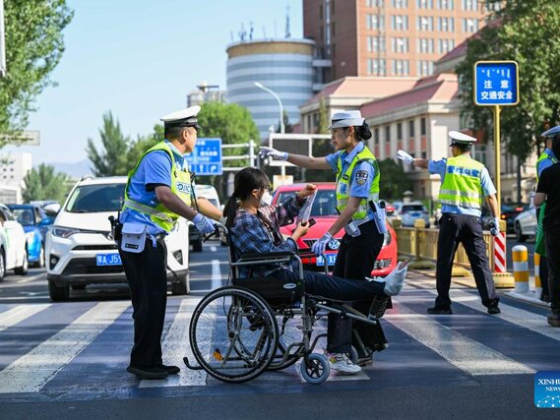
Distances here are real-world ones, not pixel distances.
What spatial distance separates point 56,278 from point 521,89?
30706 mm

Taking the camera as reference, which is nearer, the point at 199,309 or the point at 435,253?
the point at 199,309

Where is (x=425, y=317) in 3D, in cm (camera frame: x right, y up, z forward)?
(156, -115, 1109)

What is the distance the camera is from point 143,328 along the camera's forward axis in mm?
7439

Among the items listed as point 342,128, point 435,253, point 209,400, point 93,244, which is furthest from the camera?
point 435,253

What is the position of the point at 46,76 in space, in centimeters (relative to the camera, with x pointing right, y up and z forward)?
(-914, 524, 4034)

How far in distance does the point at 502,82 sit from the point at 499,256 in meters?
3.08

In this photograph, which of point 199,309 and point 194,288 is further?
point 194,288

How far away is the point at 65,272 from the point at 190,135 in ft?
21.3

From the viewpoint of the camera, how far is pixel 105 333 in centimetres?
1006

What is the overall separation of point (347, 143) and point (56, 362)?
9.55 feet

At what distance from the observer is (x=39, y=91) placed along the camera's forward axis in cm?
4074

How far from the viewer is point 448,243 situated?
1139 centimetres

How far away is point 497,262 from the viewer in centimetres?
1493

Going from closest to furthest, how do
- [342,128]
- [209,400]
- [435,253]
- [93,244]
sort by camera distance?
[209,400] < [342,128] < [93,244] < [435,253]

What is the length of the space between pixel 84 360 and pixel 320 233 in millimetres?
5855

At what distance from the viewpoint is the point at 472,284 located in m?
15.3

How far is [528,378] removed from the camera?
703 centimetres

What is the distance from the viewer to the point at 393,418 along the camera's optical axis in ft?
19.2

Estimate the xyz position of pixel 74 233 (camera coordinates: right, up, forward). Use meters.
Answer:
(-2.75, -0.32, 13.76)

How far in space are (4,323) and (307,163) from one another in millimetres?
4536

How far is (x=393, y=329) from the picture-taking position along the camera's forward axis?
1006 centimetres

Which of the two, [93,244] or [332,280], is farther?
[93,244]
